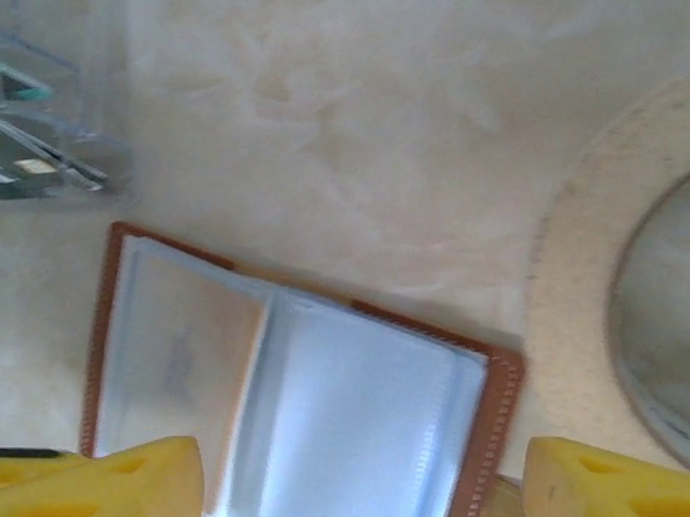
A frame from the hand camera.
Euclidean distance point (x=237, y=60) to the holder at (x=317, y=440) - 13.2 centimetres
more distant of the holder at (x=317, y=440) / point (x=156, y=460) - The holder at (x=317, y=440)
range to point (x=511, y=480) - 17.1 centimetres
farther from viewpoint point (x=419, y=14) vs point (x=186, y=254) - Point (x=186, y=254)
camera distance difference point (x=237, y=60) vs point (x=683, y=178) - 7.9 centimetres
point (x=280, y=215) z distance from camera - 19.4 centimetres
